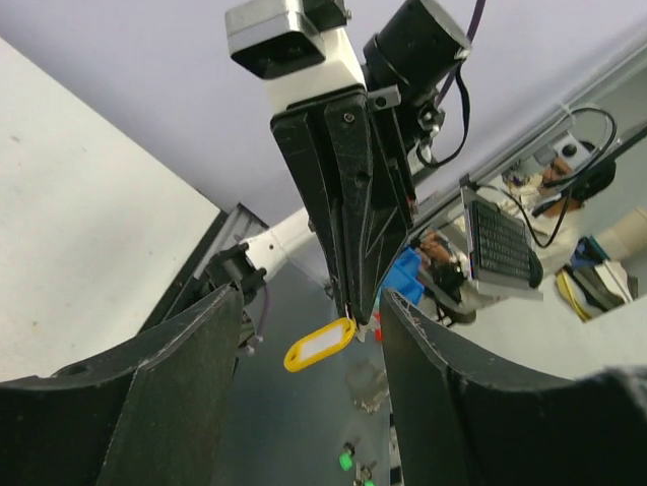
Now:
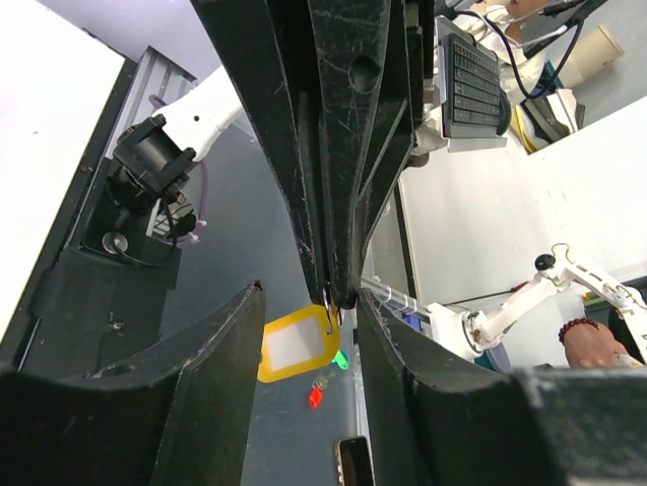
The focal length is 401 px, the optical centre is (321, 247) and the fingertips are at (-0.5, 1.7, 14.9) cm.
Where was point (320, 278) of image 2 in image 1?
[344, 298]
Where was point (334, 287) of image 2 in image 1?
[353, 303]
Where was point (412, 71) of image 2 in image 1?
[398, 192]
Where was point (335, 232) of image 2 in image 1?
[352, 266]
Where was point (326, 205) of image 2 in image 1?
[346, 251]
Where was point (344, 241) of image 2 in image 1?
[357, 270]
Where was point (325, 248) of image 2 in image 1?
[347, 278]
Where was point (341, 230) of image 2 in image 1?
[355, 264]
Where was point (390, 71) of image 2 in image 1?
[381, 188]
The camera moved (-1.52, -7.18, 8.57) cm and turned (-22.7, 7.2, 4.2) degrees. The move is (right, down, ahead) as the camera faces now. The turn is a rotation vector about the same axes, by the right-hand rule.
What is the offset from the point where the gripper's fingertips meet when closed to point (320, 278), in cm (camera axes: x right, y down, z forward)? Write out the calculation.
In image 1: (344, 298)
Lens distortion: small
With the camera's turn undone = (344, 298) rotated by (22.7, -7.2, -4.2) degrees = (291, 136)
Shift in y = 136 − 278 = -142 px
Pixels from centre = 136 − 247 = -111 px
Depth = (focal length × move down − pixels from centre × move ahead) / shift = (401 × (-7.18) − (-111) × 8.57) / (-142) = (-2879.18 − (-951.27)) / (-142) = -1927.91 / (-142) = 13.6 cm
Right of the camera = (x − centre x) × depth / focal length = (320 − 321) × 13.6 / 401 = 0.0 cm
Down from the camera = (y − centre y) × depth / focal length = (278 − 247) × 13.6 / 401 = 1.1 cm
Offset = (right, down, depth) − fingertips = (0.0, 1.1, 13.6) − (-0.5, 1.7, 14.9) = (0.5, -0.6, -1.3) cm
Between the fingers? maybe
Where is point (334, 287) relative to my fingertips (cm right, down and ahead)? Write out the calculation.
In image 1: (353, 303)
Lens distortion: small
With the camera's turn undone = (353, 303) rotated by (22.7, -7.2, -4.2) degrees = (300, 141)
Shift in y = 141 − 287 = -146 px
Pixels from centre = 141 − 247 = -106 px
Depth = (focal length × move down − pixels from centre × move ahead) / shift = (401 × (-7.18) − (-106) × 8.57) / (-146) = (-2879.18 − (-908.42)) / (-146) = -1970.76 / (-146) = 13.5 cm
Right of the camera = (x − centre x) × depth / focal length = (334 − 321) × 13.5 / 401 = 0.4 cm
Down from the camera = (y − centre y) × depth / focal length = (287 − 247) × 13.5 / 401 = 1.3 cm
Offset = (right, down, depth) − fingertips = (0.4, 1.3, 13.5) − (-0.5, 1.7, 14.9) = (0.9, -0.4, -1.4) cm
Between the fingers? maybe
